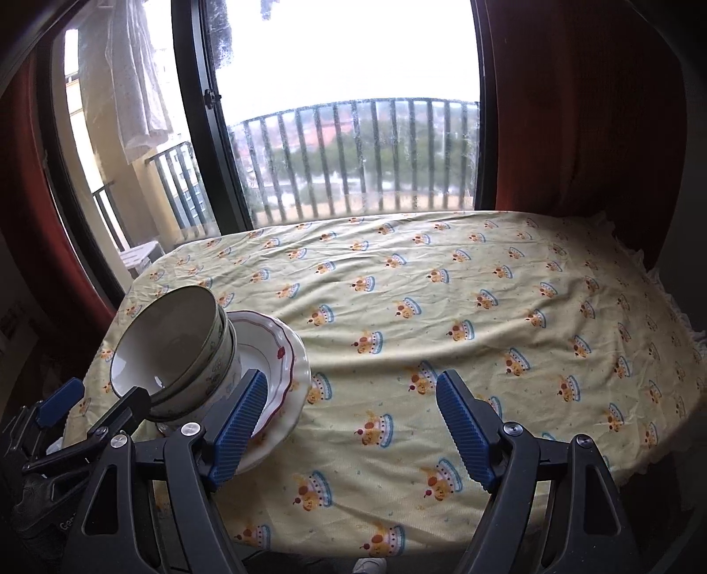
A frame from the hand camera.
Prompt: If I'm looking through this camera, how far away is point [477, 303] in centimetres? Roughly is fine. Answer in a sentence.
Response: That's 36 cm.

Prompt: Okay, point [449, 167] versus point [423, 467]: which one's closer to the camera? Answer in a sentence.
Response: That's point [423, 467].

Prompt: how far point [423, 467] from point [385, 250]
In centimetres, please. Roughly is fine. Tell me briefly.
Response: Roughly 36 cm in a straight line.

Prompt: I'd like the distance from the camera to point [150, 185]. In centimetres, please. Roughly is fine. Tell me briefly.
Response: Roughly 184 cm.

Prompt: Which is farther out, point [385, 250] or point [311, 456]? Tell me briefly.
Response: point [385, 250]

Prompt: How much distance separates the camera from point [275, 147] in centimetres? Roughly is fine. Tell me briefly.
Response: Somewhere near 65 cm.

